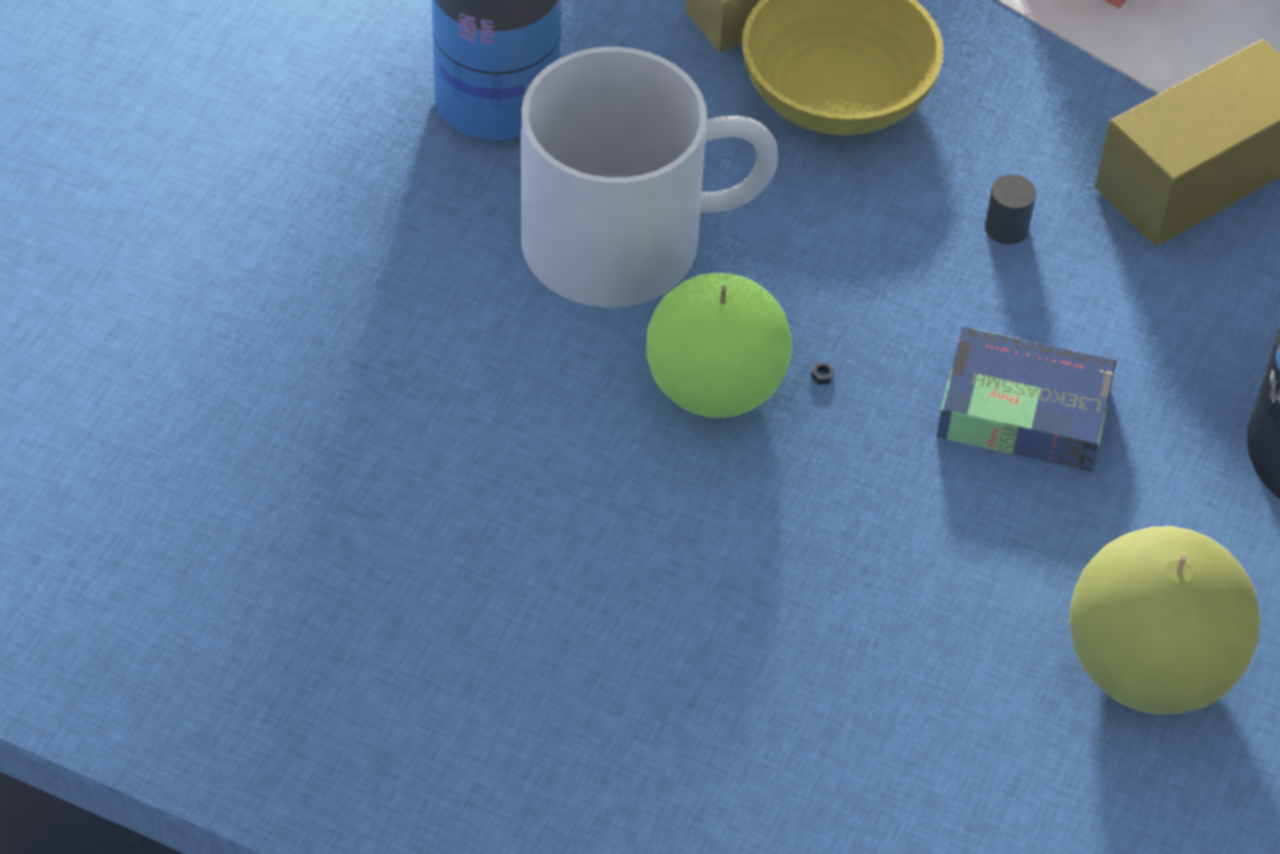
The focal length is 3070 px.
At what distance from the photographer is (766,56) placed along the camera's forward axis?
155.1 cm

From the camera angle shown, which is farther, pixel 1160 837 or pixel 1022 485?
pixel 1022 485

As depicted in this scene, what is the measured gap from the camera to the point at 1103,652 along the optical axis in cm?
129.7

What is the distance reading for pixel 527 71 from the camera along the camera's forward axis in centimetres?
148.7

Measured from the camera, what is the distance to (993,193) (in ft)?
4.86

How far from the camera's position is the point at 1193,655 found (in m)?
1.28

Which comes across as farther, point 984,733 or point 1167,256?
point 1167,256

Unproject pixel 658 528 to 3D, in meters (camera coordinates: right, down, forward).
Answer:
(0.008, 0.046, 1.388)

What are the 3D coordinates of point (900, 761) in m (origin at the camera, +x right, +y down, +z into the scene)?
(0.112, 0.144, 1.317)

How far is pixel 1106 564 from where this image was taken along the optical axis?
1306 millimetres

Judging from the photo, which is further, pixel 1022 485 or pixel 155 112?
pixel 155 112

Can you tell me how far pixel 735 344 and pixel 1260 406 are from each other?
24.3 cm

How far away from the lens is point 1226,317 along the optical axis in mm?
1474

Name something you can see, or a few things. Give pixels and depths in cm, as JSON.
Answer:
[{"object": "block", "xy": [1196, 145], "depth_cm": 147.2}, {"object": "nut", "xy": [822, 368], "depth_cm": 144.4}]

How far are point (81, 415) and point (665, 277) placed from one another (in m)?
0.28

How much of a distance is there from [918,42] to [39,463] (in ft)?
1.61

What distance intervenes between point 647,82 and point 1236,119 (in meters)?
0.29

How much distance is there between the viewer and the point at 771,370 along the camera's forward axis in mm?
1393
